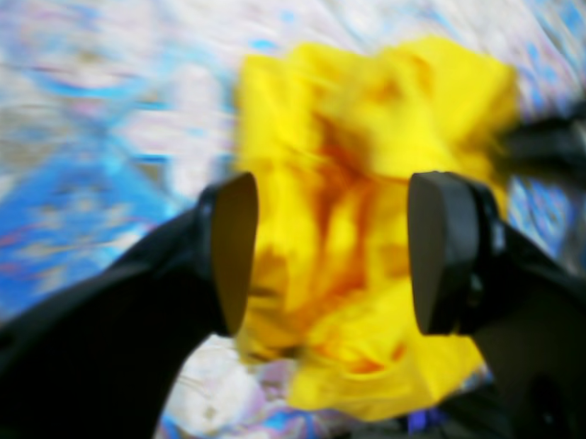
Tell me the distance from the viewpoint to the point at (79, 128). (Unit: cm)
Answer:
~23.4 cm
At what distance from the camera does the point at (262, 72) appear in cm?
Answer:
~23.7 cm
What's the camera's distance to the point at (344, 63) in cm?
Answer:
~24.0 cm
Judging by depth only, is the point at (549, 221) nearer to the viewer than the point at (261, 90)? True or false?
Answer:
false
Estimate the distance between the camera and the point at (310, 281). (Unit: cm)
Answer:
~23.1 cm
